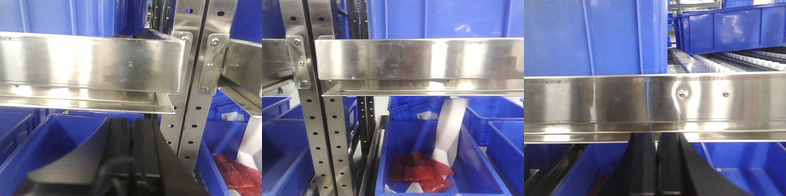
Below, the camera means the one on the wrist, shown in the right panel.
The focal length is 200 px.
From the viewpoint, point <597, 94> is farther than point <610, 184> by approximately 20.4 centimetres.
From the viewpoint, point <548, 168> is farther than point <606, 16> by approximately 57.9 centimetres.
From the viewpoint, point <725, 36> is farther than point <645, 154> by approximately 74.4 centimetres.
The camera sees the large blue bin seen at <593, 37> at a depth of 27.6 centimetres.
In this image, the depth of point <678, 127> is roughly 28.0 centimetres.
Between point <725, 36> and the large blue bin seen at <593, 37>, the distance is 68.7 centimetres.
